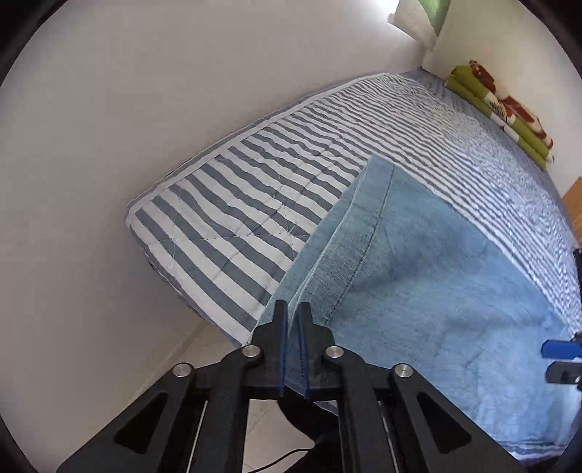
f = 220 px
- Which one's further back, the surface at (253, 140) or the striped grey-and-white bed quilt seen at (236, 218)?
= surface at (253, 140)
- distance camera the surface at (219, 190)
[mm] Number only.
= 212
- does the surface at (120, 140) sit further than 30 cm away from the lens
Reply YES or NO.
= NO.
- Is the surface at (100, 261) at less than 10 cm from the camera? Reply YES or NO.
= NO.
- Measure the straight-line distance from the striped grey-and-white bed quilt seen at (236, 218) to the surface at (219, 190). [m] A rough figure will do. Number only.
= 0.04
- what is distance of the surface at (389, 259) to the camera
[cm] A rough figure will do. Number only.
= 18
